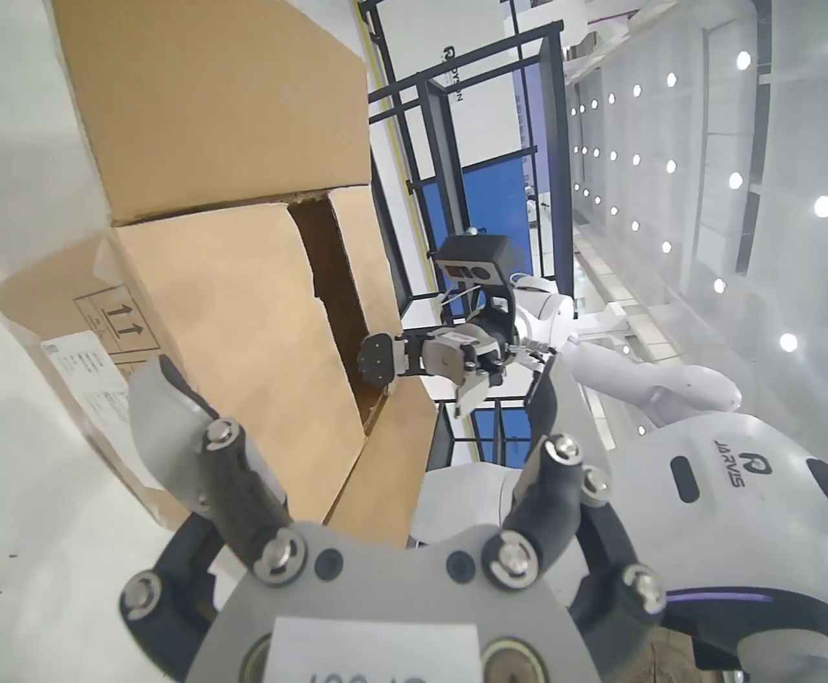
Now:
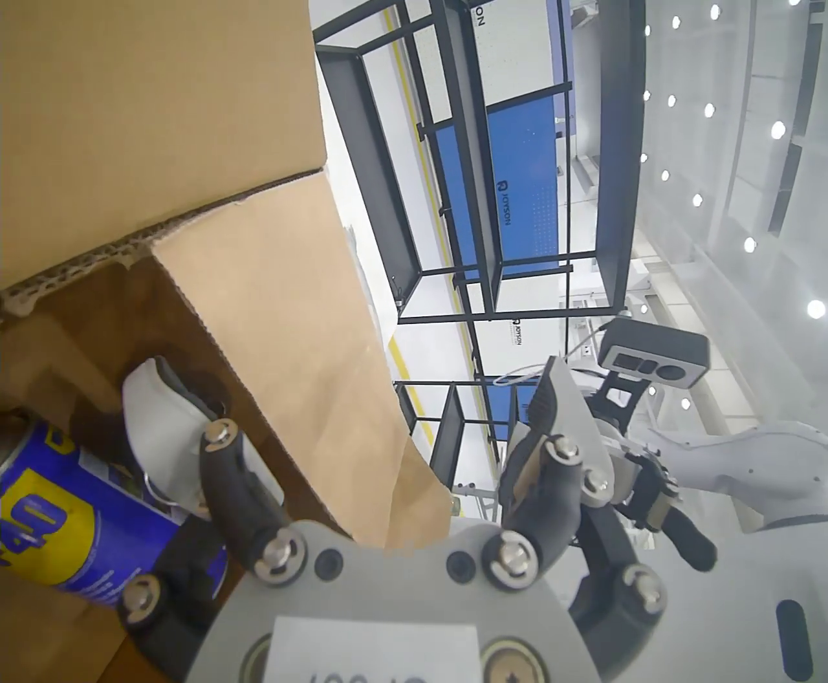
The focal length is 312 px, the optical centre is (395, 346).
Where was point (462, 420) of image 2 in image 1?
[452, 439]
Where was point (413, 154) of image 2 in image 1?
[404, 206]
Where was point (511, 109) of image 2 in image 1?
[484, 169]
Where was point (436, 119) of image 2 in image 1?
[422, 176]
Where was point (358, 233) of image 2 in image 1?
hidden
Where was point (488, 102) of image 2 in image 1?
[463, 163]
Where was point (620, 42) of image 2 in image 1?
[552, 118]
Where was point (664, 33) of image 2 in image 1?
[626, 100]
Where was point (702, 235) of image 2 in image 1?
[673, 278]
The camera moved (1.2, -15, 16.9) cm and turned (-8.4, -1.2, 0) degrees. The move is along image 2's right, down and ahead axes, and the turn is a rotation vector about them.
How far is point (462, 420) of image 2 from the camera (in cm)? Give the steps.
In image 1: (452, 439)
Lens distortion: small
With the camera's turn undone = (452, 439) rotated by (8.4, 1.2, 0) degrees = (457, 391)
Parallax in y = 391 - 420 = -29 px
Pixels from centre = 391 - 346 = 45 px
Depth = (focal length * move down - pixels from centre * move ahead) / parallax = (312 * (-15) - 45 * 16.9) / (-29) = (-4680 - 760.5) / (-29) = -5440.5 / (-29) = 187.6 cm
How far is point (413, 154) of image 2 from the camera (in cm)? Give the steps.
In image 1: (404, 206)
Lens distortion: small
With the camera's turn undone = (404, 206) rotated by (8.4, 1.2, 0) degrees = (412, 147)
Parallax in y = 147 - 154 = -7 px, too small to triangulate
Estimated depth ~ 251.6 cm
